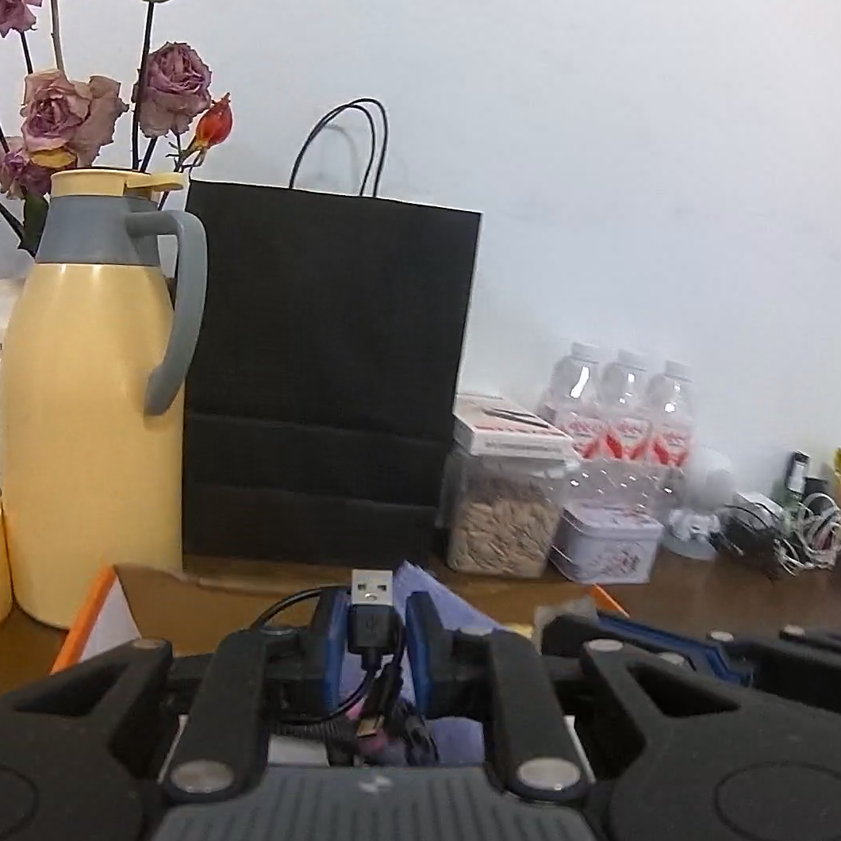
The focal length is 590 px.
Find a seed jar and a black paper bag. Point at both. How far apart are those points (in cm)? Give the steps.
Seed jar: at (503, 516), depth ≈ 53.6 cm
Black paper bag: at (328, 382), depth ≈ 50.3 cm
Gap across the image ≈ 19.7 cm
Depth gap = 53.6 - 50.3 = 3.3 cm
Distance = √(gap across the image² + depth gap²) = √(19.7² + 3.3²) = 20.0 cm
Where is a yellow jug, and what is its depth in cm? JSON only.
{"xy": [90, 421], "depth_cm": 34.0}
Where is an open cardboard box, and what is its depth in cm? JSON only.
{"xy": [162, 592], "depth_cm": 34.6}
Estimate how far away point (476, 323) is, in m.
0.615
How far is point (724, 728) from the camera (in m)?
0.062
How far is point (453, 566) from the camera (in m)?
0.558
